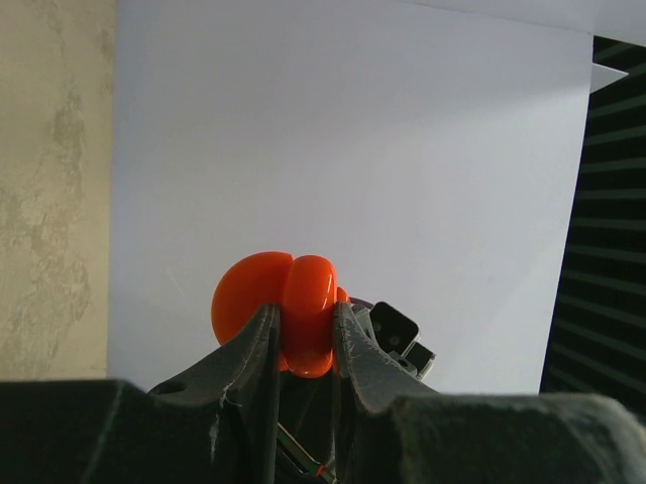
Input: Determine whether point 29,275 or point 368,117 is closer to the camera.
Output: point 29,275
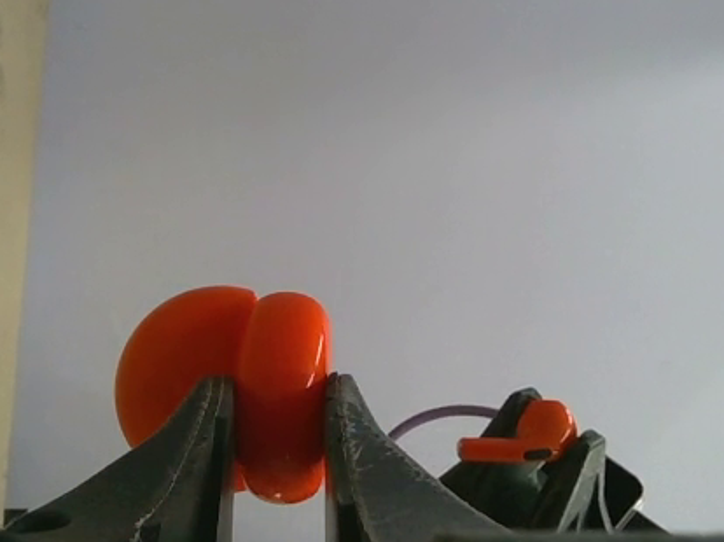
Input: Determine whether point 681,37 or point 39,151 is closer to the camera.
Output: point 39,151
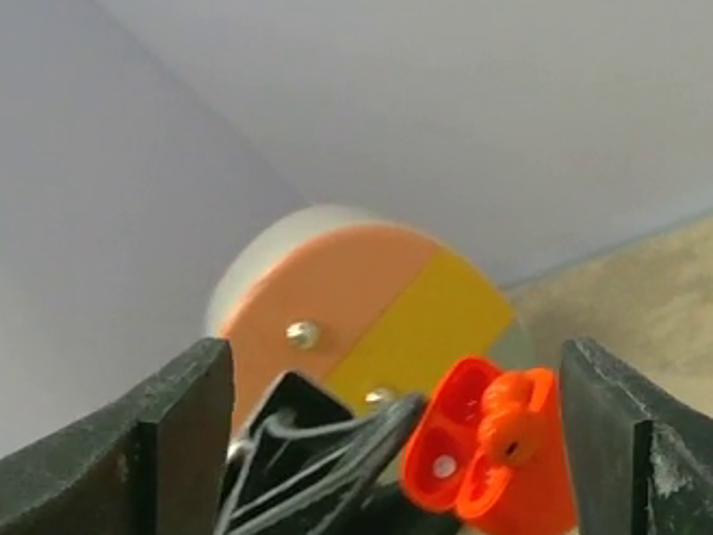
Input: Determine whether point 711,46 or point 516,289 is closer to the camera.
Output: point 711,46
